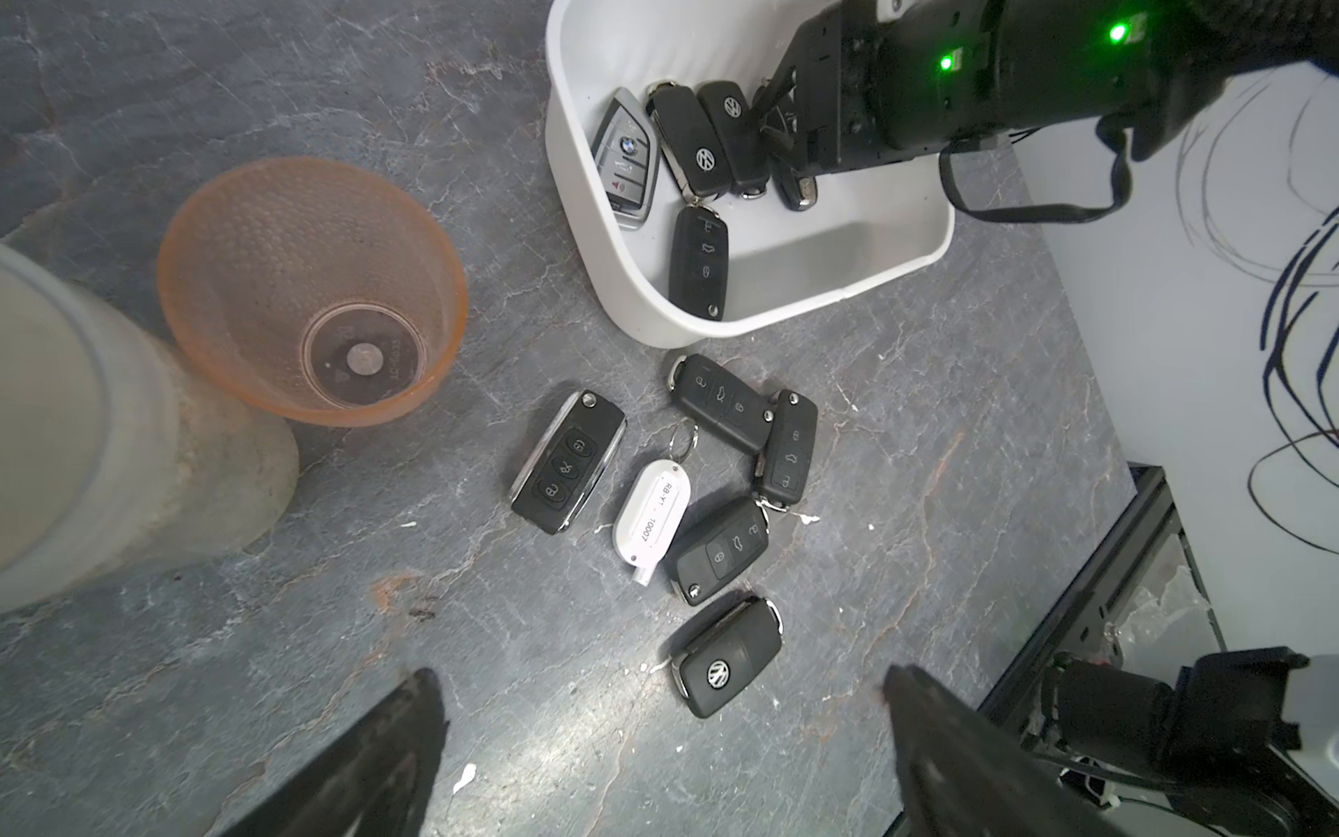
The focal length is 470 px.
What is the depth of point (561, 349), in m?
0.246
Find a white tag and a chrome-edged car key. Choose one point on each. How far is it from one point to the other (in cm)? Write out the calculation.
White tag: at (657, 498), depth ≈ 24.5 cm
Chrome-edged car key: at (579, 443), depth ≈ 22.4 cm
Difference in the image plane ≈ 4.7 cm
Depth difference = 24.5 - 22.4 = 2.1 cm
Distance = √(difference in the image plane² + depth difference²) = √(4.7² + 2.1²) = 5.1 cm
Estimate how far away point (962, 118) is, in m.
0.207
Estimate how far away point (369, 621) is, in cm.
19.5
